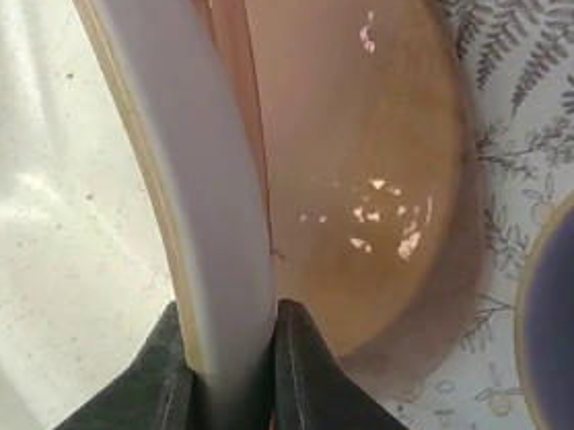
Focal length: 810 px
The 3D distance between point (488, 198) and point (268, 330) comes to 22 centimeters.
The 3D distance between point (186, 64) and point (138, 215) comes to 7 centimeters.
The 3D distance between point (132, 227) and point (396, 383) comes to 21 centimeters.
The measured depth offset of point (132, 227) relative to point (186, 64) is 6 centimeters.
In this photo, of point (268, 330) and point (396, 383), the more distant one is point (396, 383).
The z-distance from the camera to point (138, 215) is 17 centimeters.
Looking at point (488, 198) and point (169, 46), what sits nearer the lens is point (169, 46).
